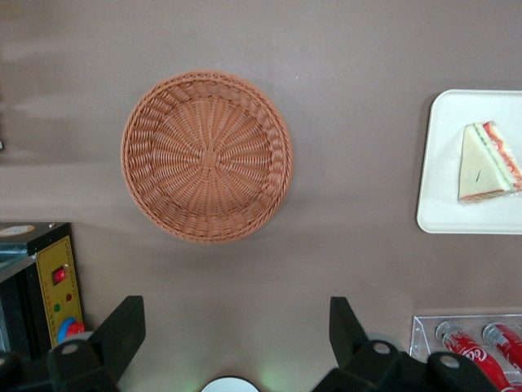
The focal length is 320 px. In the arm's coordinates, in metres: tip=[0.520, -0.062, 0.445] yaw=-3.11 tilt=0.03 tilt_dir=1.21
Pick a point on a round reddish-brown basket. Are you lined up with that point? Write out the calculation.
Round reddish-brown basket: pixel (207, 144)
Spot straight below the gripper: (258, 183)
Gap right in the picture ≈ -0.090 m
Gap up in the picture ≈ 0.070 m
Picture right, in the arm's axes = (cos(yaw), sin(yaw)) = (cos(-3.11), sin(-3.11)) = (-1.000, -0.032)
Picture up, in the arm's axes = (-sin(yaw), cos(yaw)) = (0.032, -1.000)
Move = gap right · picture right + gap up · picture up = -0.090 · (-1.000, -0.032) + 0.070 · (0.032, -1.000) = (0.092, -0.067) m
Target = tip + move = (0.520, -0.062) + (0.092, -0.067) = (0.612, -0.129) m
Length of the move = √(0.092² + (-0.067)²) = 0.114 m
Lined up (within 0.02 m)? 0.114 ≥ 0.02, so no
